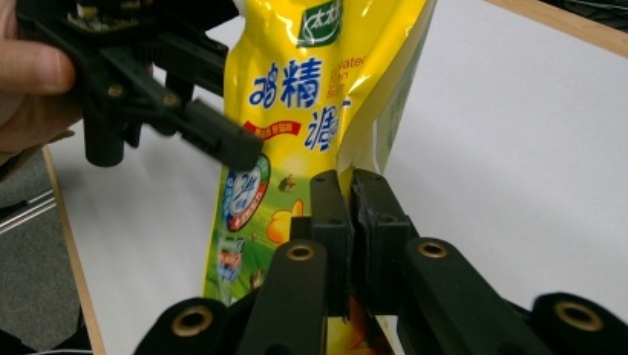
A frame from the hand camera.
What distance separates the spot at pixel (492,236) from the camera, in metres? 0.233m
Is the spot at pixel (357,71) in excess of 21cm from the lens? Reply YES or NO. NO
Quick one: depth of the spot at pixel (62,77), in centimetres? 15.2cm
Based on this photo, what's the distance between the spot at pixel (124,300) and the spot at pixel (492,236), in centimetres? 26.4cm
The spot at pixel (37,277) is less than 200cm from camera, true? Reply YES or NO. YES
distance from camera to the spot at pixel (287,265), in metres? 0.067m
